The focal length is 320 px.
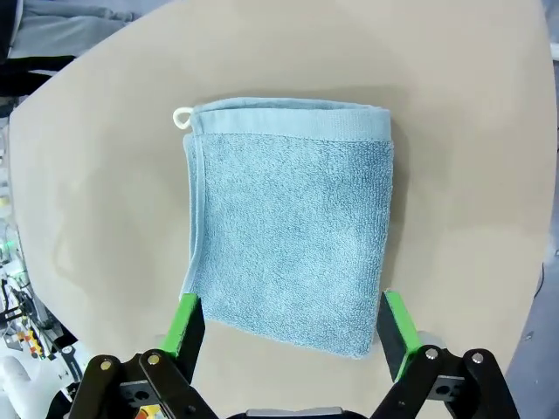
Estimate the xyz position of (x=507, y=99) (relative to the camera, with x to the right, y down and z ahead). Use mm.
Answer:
(145, -73, 155)

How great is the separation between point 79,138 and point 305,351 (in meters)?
0.442

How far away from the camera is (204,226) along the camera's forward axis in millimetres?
272

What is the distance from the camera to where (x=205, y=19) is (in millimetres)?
258

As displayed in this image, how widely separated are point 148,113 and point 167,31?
0.308 ft

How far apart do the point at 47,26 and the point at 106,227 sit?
1.545 m

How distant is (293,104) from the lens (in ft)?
0.704

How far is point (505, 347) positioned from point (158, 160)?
1.204 ft

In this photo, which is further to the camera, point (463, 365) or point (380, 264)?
point (380, 264)

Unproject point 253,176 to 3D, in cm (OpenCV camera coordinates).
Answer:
(-2.0, -2.8, 23.5)

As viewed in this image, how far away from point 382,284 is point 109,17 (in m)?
2.052

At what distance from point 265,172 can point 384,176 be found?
8.7cm

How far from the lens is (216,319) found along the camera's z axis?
0.252 metres

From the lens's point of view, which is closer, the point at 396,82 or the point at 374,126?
the point at 374,126

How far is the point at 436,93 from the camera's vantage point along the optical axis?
179 mm

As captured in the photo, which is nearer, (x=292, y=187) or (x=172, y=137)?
(x=292, y=187)

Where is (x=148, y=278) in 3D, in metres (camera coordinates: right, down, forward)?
(-0.170, 0.082, 0.376)

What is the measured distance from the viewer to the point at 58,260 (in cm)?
56.9

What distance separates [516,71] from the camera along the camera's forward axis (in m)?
0.147

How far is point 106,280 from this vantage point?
0.445m

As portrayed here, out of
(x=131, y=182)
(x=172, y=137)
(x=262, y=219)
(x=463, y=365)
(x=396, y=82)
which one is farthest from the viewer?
(x=131, y=182)

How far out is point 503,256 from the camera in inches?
6.87

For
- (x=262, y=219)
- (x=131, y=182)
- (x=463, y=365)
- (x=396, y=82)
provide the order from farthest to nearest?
(x=131, y=182), (x=262, y=219), (x=396, y=82), (x=463, y=365)
